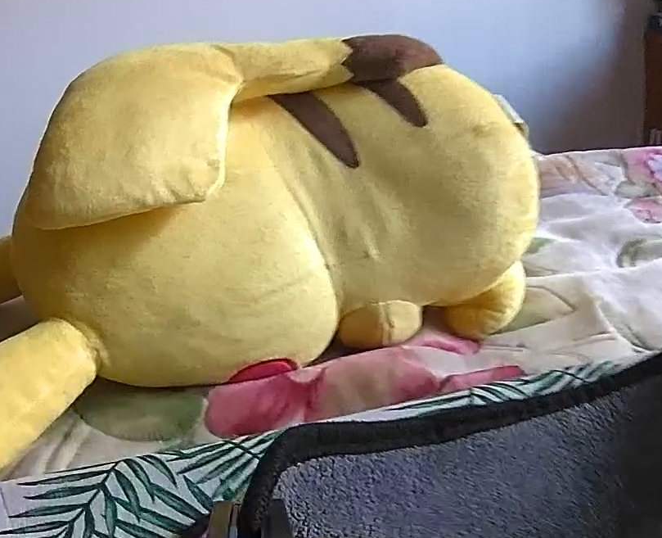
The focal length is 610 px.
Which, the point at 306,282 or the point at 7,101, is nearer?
the point at 306,282

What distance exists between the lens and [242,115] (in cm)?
38.9

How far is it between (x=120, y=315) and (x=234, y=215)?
89mm

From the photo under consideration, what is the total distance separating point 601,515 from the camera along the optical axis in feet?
0.61

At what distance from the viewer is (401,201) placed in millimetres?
401

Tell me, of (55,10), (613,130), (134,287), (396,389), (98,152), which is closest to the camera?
(98,152)

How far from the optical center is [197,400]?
0.36 m

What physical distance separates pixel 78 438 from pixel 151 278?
10.2 cm

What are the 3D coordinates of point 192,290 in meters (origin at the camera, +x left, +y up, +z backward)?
(0.079, -0.012, -0.345)

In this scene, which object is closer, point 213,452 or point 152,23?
point 213,452

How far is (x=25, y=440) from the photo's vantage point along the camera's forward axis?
0.949 ft

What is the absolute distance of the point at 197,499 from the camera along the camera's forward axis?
26.1 centimetres

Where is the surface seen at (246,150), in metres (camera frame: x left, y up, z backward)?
(0.051, 0.076, -0.378)

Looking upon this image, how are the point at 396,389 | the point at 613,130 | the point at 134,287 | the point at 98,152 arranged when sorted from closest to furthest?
the point at 98,152, the point at 134,287, the point at 396,389, the point at 613,130

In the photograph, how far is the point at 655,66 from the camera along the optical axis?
1511 millimetres

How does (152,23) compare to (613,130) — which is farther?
(613,130)

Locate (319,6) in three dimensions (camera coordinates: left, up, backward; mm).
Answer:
(11, 602, -1304)

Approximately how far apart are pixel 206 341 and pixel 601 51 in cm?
157.1

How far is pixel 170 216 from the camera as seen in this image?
0.34 metres

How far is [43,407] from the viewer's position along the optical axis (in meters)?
0.30

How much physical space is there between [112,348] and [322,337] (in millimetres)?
136

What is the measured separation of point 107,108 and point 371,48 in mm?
185

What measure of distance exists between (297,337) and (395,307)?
0.07m
